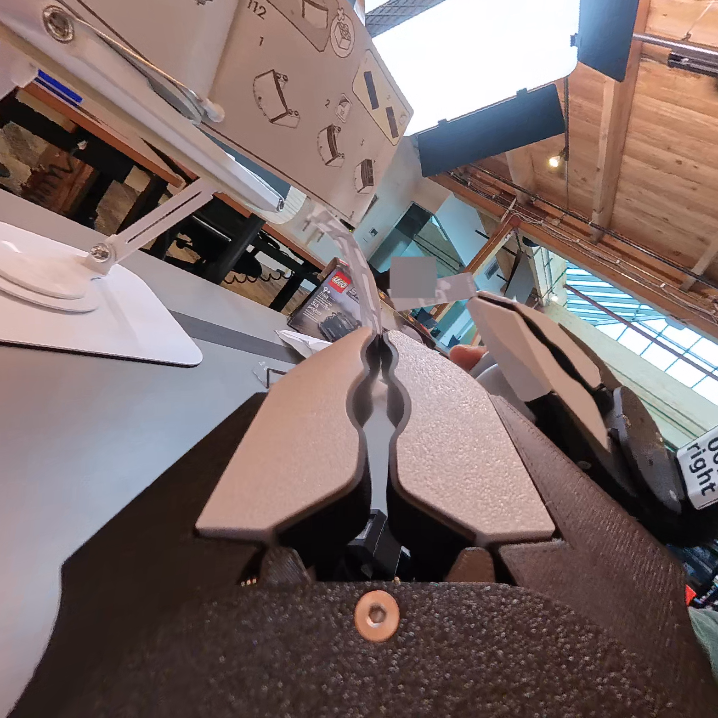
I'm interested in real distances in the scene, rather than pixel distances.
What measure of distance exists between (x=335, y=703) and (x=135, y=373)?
286 mm

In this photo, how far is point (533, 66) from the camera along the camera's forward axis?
50.5 centimetres

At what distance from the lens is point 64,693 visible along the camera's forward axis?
4.7cm

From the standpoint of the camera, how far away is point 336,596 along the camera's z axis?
51 mm

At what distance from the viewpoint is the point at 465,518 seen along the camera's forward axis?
0.064m

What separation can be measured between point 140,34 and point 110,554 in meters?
0.227

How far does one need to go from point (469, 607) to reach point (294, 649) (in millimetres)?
23

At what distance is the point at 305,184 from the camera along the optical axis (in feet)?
1.007

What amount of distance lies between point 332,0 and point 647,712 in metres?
0.357

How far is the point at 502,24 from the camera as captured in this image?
447mm

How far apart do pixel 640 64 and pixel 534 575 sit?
4184mm

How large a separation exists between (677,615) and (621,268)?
6000mm

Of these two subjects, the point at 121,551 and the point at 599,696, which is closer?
the point at 599,696

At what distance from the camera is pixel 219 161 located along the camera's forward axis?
25.6cm

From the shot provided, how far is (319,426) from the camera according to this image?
0.280 ft

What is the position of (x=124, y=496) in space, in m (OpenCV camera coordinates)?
(-0.115, 0.069, 0.192)

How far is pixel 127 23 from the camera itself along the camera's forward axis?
0.578 feet

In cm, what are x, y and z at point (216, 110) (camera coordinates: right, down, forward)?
(-8.5, -15.1, 23.4)

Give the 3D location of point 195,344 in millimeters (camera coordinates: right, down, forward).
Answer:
(-156, -14, 372)
